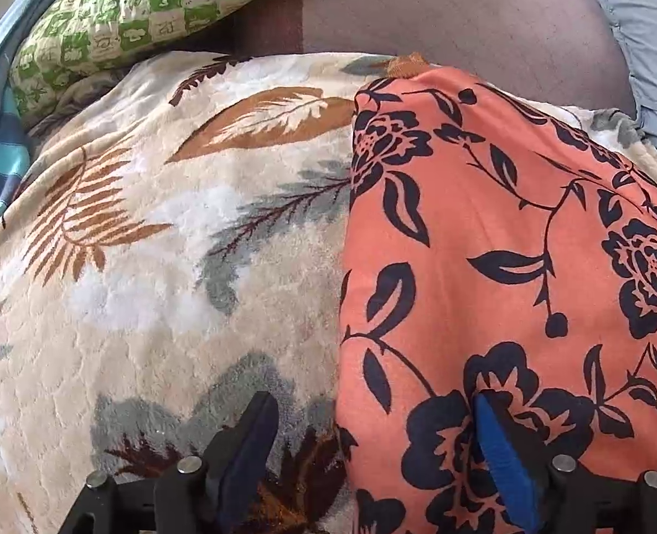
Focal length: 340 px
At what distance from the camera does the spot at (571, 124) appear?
26.8 cm
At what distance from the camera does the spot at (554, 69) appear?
31.8 cm
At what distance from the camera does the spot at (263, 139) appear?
25.8 cm
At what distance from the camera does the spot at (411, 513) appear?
7.5 cm
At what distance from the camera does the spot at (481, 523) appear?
7.4 cm
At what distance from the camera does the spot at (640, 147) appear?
23.9 cm
